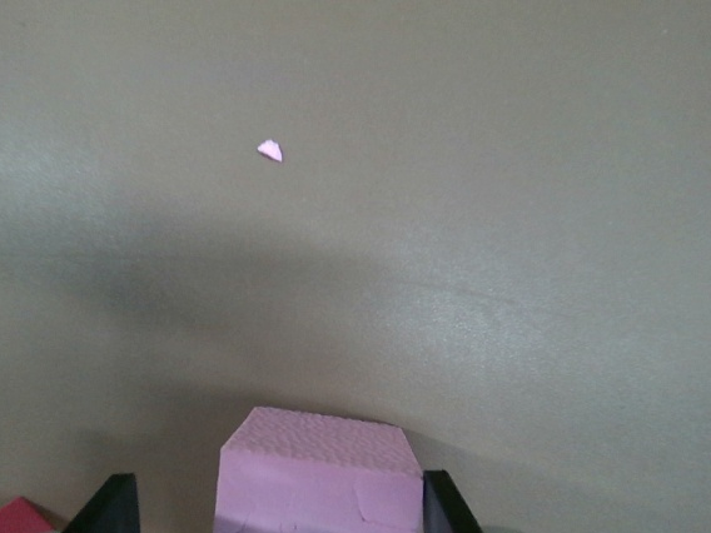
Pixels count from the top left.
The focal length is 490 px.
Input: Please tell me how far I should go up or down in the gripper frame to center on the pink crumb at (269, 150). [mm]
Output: 117 mm up
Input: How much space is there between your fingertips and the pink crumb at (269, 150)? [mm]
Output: Approx. 126 mm
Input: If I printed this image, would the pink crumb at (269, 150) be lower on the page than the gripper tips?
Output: No
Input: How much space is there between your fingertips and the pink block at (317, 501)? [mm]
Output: Approx. 32 mm
